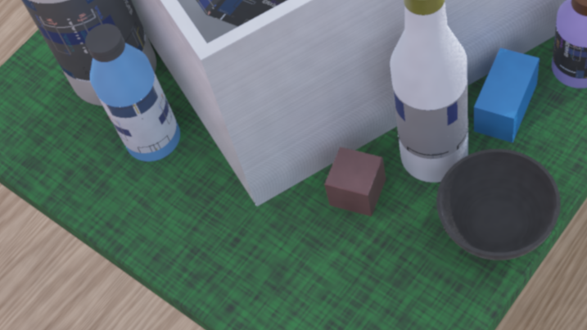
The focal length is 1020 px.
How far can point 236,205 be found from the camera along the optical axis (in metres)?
0.92

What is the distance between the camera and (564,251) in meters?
1.61

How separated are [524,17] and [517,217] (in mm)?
183

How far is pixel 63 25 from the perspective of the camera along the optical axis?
890mm

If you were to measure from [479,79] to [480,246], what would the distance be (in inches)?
6.95

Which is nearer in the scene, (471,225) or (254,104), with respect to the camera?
(254,104)

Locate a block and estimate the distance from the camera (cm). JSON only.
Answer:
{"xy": [506, 95], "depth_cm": 88.6}

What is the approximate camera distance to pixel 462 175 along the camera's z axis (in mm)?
866

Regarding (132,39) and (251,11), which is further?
(132,39)

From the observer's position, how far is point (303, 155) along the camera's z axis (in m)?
0.89

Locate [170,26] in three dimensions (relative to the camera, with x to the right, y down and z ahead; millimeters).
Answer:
(-95, -108, 791)

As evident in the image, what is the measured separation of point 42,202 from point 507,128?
43.1 centimetres

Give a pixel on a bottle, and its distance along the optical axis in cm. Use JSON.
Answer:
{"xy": [429, 81], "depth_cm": 77.3}

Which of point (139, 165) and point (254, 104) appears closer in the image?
point (254, 104)

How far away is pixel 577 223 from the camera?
1.63 meters

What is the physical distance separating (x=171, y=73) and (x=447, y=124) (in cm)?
30.7

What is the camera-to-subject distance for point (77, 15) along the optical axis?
882 millimetres

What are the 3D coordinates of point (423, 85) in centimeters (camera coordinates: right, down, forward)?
(10.0, -6.1, 77.6)

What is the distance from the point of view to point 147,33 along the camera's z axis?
101.3cm
